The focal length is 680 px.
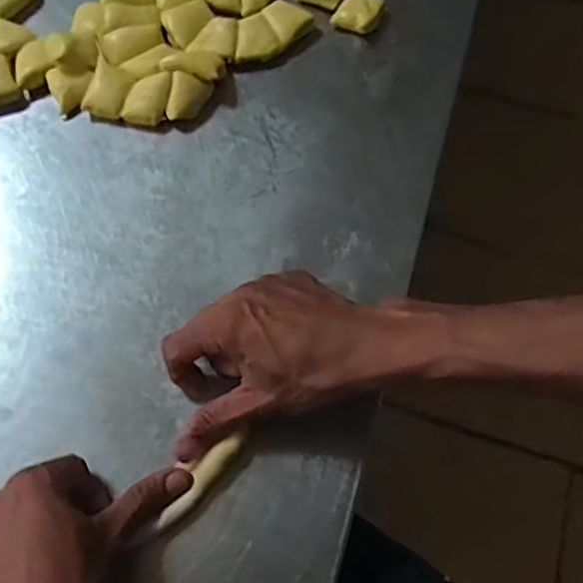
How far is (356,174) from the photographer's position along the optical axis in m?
0.523

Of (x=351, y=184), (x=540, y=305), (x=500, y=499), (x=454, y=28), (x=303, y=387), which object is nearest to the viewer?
(x=540, y=305)

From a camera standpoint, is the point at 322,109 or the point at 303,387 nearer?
the point at 303,387

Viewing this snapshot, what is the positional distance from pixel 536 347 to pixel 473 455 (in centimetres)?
107.0

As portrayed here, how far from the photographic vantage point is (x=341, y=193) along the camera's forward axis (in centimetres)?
51.9

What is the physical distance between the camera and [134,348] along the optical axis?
0.466m

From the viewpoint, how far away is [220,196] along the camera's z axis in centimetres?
51.7

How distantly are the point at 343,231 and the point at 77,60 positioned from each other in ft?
0.823

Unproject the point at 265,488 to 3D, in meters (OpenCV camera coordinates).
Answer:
(-0.017, 0.123, 0.434)

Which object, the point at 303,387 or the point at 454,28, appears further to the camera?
the point at 454,28

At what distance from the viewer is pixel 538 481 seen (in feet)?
4.123

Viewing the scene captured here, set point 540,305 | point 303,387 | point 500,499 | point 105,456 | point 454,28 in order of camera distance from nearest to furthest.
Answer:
point 540,305
point 303,387
point 105,456
point 454,28
point 500,499

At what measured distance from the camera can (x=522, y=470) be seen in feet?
4.208

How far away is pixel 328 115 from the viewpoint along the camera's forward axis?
0.549m

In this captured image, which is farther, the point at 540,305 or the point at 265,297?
the point at 265,297

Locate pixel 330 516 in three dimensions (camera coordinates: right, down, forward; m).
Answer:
(0.024, 0.138, 0.427)

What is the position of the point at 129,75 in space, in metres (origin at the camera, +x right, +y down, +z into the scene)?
(-0.128, -0.171, 0.532)

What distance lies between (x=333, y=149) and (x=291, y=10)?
0.137 m

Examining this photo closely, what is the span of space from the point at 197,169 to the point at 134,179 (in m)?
0.049

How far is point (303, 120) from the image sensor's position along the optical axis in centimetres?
54.6

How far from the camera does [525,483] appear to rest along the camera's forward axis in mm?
1280

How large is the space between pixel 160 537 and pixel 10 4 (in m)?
0.453

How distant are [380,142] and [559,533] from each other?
98.8 cm
